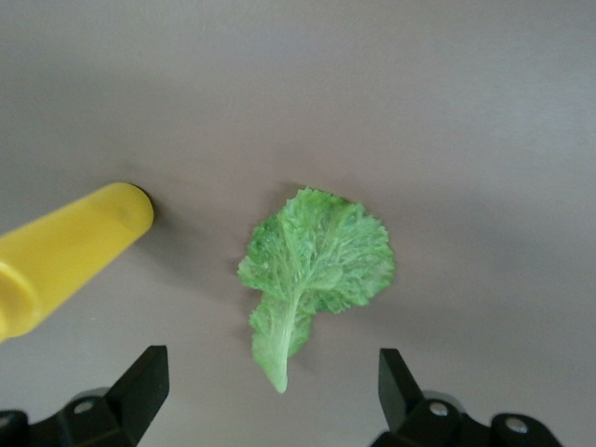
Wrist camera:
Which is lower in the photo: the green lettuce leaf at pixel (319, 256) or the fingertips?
The fingertips
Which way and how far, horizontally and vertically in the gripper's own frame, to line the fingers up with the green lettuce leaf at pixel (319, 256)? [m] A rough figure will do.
Right by 0.03 metres / up by 0.02 metres
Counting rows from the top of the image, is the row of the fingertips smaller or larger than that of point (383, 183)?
Larger
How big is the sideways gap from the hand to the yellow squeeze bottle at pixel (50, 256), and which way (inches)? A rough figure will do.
Left by 5 inches
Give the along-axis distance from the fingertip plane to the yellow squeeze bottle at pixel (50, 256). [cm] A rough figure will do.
Approximately 3 centimetres
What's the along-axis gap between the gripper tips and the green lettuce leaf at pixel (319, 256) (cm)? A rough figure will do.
Approximately 12 centimetres
